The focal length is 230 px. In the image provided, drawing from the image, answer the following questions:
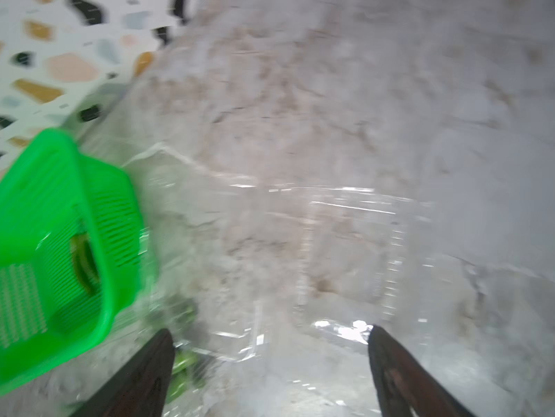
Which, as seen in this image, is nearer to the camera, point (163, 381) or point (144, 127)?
point (163, 381)

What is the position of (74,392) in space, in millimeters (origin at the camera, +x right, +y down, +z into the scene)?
(-384, 323, 428)

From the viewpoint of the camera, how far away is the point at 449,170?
0.214 metres

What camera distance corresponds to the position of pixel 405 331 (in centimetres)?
22.7

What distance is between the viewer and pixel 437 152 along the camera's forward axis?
217 mm

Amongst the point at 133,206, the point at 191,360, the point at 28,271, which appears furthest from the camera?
the point at 28,271

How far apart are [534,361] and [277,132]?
0.296m

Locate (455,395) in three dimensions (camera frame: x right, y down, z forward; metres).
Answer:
(0.158, 0.154, 0.212)

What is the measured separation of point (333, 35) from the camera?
250mm

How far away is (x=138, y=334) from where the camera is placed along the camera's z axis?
0.362 metres

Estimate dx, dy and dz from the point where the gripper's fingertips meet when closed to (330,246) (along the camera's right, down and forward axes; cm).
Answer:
(5.8, -1.2, 15.7)

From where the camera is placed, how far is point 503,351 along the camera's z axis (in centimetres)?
20.0

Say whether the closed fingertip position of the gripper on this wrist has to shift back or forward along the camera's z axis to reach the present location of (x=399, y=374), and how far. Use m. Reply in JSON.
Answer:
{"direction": "back", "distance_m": 0.021}

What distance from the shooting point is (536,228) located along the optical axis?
0.193 m

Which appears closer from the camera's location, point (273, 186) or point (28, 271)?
point (273, 186)

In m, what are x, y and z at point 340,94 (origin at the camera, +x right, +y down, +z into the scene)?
(0.066, -0.112, 0.248)

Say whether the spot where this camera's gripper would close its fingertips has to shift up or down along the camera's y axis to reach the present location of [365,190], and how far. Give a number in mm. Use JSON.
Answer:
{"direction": "up", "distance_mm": 67}

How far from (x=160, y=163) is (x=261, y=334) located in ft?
0.868

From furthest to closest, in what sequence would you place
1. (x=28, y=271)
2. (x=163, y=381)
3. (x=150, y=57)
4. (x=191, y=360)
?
(x=28, y=271)
(x=150, y=57)
(x=191, y=360)
(x=163, y=381)

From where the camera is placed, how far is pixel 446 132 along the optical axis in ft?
0.702

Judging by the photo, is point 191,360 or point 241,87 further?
point 191,360

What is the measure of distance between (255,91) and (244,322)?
0.875ft

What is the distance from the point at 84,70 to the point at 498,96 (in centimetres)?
51.9

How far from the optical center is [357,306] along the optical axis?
9.54 inches

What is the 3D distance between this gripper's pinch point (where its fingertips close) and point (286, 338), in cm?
19.8

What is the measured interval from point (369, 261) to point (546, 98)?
7.23 inches

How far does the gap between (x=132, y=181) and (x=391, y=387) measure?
40.5 centimetres
